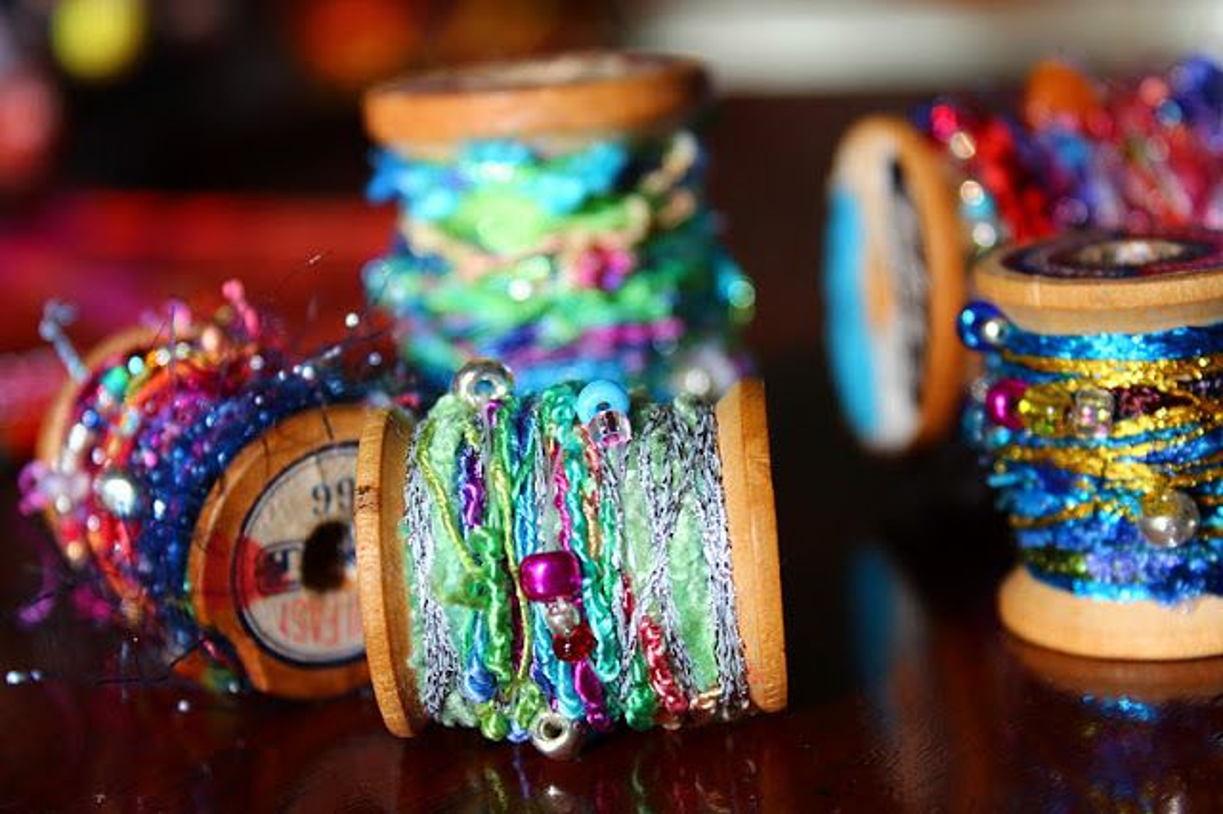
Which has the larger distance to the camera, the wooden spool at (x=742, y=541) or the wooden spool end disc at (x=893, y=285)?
wooden spool end disc
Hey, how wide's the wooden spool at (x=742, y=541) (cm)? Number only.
3.1
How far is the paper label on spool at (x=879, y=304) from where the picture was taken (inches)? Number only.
10.6
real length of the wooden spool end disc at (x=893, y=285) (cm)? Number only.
3.3
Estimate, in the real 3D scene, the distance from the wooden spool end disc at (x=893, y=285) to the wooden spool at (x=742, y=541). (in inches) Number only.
2.9
